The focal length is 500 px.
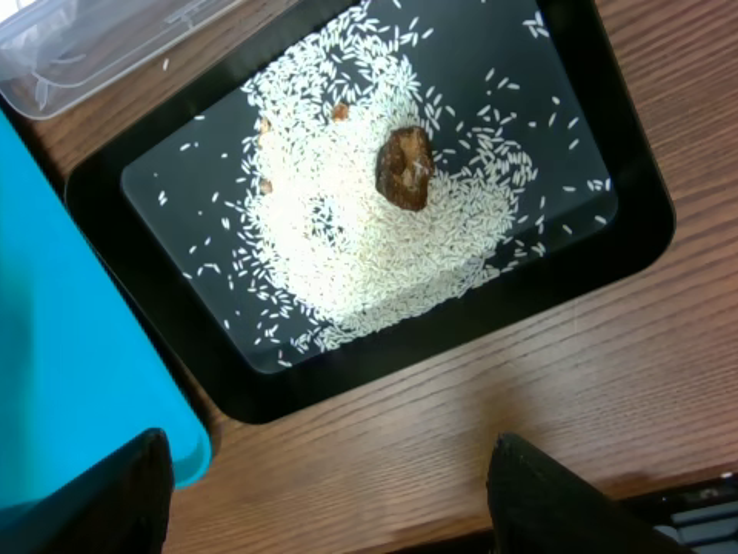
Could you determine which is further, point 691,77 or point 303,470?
point 303,470

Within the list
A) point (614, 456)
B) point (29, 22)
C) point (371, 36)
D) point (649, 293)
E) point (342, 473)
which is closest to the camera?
point (29, 22)

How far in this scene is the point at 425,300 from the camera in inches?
12.18

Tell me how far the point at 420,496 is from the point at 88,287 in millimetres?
284

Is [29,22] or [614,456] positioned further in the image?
[614,456]

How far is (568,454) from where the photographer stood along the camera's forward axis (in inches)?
13.78

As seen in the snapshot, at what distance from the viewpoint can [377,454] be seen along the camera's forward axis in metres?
0.367

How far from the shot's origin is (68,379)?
1.180ft

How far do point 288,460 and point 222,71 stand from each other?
27.8cm

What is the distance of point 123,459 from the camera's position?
0.248 feet

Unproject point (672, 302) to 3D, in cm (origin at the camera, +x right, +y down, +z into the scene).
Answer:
(17.3, 1.4, 29.9)

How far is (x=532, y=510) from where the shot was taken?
0.078 metres

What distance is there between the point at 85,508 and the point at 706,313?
331 mm

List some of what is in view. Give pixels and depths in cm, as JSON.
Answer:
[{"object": "black tray", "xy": [617, 231], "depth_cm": 27.9}, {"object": "teal tray", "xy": [11, 354], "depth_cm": 35.5}]

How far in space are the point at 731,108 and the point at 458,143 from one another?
0.427 feet

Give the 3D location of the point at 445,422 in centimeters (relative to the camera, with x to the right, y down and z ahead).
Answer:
(5.2, 10.0, 34.9)

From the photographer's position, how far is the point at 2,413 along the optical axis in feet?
1.247

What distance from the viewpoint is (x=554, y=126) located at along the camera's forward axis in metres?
0.263
